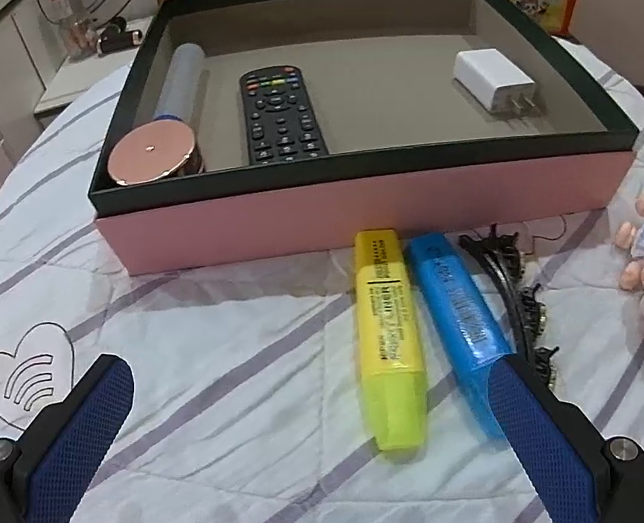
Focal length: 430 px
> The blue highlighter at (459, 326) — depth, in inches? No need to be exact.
7 in.
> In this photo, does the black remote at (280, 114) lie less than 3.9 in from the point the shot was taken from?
No.
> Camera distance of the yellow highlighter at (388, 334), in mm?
173 mm.
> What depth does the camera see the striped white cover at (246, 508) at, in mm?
144 mm.
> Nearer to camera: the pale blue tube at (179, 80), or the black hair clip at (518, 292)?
The black hair clip.
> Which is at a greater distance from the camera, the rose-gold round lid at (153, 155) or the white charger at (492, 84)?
The white charger.
